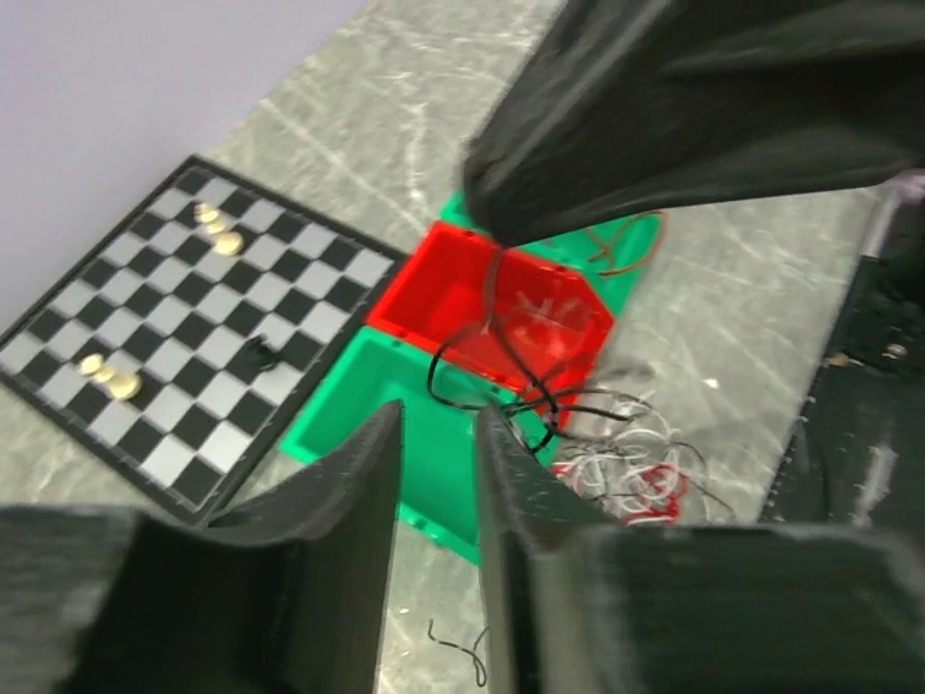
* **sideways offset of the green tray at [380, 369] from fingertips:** Left: 0.07m.
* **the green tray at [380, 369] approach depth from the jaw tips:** 0.22m.
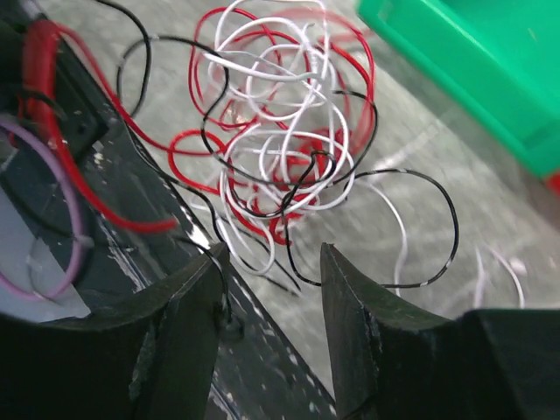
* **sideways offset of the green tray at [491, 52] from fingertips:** Right: 0.09m.
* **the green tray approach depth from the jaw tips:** 0.06m.
